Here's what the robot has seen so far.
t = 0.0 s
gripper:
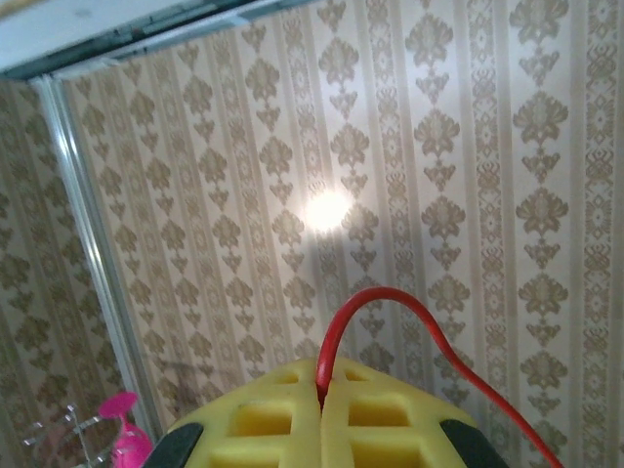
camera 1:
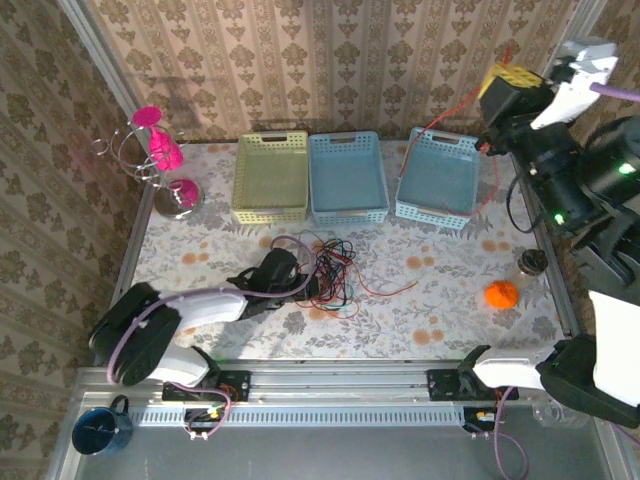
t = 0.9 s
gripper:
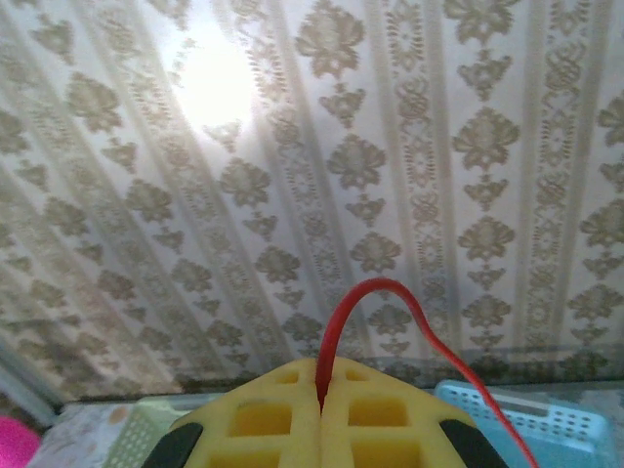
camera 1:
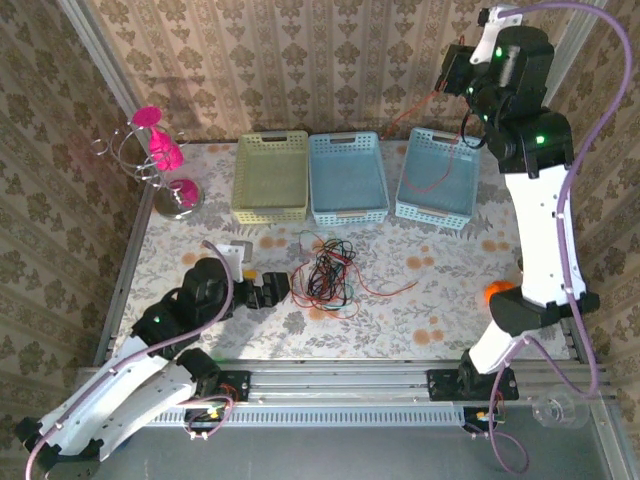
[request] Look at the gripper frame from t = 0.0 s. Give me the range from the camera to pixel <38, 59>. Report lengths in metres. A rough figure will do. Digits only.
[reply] 0.77
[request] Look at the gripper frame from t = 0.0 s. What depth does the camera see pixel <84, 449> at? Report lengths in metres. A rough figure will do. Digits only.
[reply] 0.87
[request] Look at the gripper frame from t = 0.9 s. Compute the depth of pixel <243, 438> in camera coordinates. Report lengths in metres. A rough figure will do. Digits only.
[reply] 0.06
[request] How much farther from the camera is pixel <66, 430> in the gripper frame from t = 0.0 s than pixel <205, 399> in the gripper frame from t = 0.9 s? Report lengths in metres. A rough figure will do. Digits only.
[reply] 0.18
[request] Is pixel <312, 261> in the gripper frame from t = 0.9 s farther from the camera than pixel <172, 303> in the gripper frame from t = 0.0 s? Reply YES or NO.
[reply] NO
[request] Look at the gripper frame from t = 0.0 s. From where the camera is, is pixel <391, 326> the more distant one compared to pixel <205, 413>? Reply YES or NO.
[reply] YES
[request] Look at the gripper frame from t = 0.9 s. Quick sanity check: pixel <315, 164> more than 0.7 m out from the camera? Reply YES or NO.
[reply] NO
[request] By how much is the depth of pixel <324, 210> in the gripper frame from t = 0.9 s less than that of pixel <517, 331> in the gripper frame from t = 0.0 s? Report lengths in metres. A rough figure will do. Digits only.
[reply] 0.14
